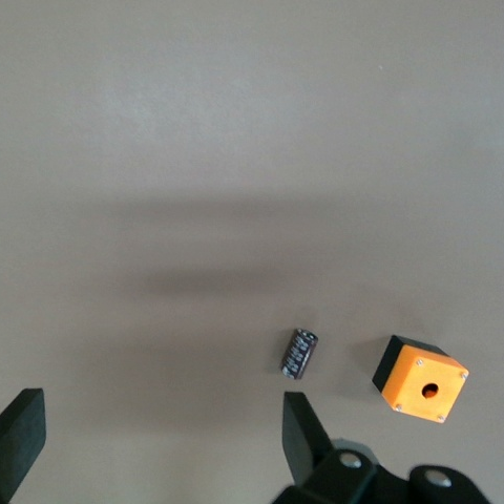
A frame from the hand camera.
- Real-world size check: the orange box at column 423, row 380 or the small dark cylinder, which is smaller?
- The small dark cylinder.
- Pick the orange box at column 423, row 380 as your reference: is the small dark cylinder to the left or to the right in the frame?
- Left.
